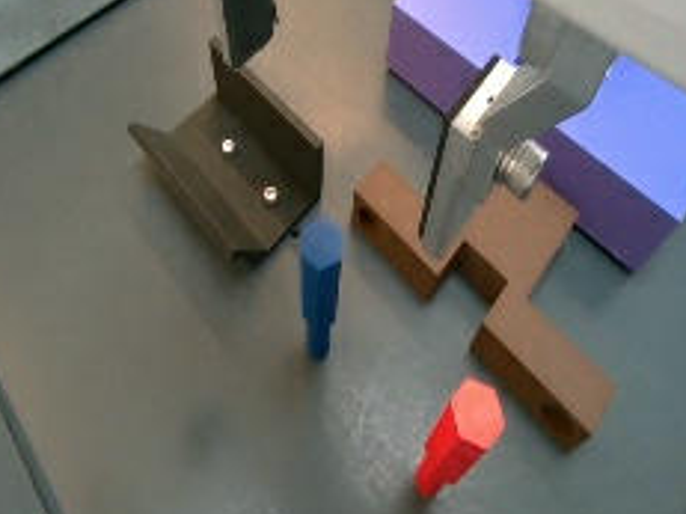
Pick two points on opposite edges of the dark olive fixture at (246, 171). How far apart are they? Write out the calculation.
Physical size ≈ 11.9 cm
Endpoints: (190, 115), (297, 222)
Size in the image = sqrt((297 - 190)^2 + (222 - 115)^2) = 151 px
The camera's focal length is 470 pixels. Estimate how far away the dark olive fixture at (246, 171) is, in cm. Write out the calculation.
Distance from the camera = focal length * physical size / size in the image = 470 * 11.9 / 151 = 37.0 cm
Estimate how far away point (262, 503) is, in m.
0.267
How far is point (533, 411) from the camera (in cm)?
28.4
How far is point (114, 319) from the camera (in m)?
0.315
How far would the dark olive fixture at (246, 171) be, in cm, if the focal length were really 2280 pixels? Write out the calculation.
Distance from the camera = focal length * physical size / size in the image = 2280 * 11.9 / 151 = 179.7 cm
